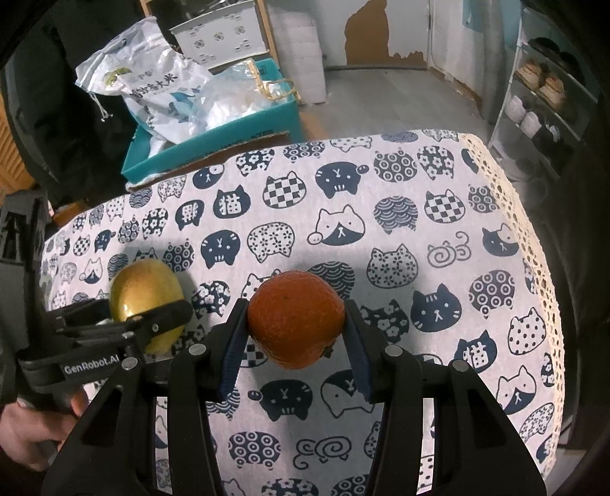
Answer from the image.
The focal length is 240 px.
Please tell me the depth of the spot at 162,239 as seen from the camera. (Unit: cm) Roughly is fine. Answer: 23
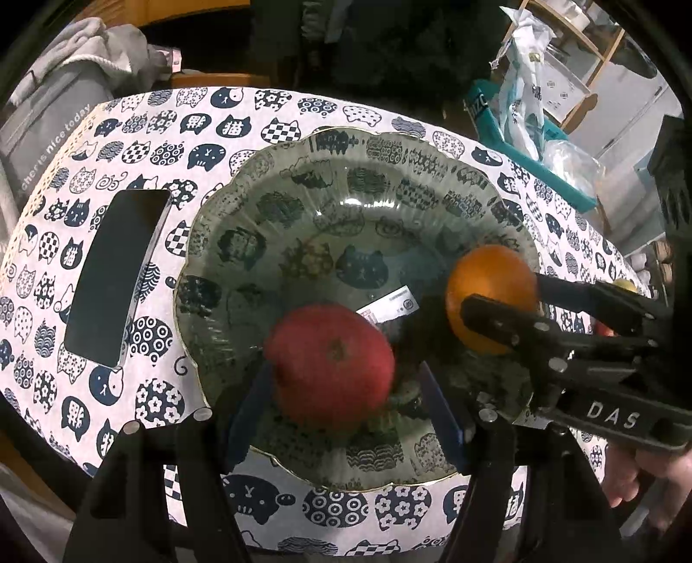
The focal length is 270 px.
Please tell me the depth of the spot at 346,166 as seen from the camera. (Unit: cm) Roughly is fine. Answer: 22
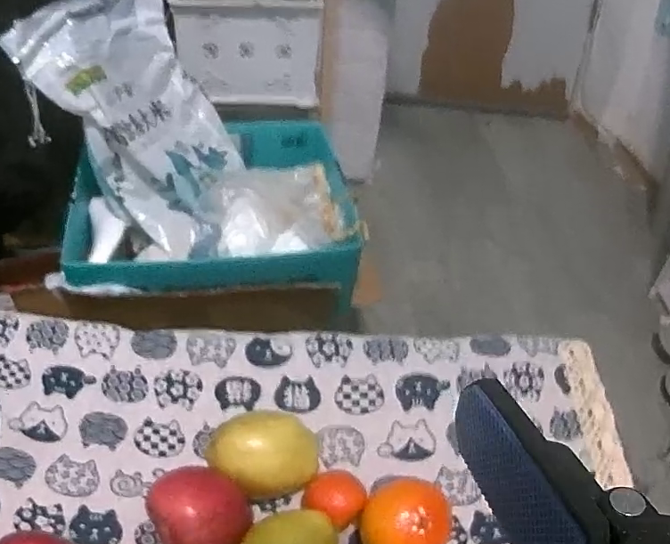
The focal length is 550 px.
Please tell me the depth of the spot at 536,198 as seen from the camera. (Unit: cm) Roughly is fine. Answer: 140
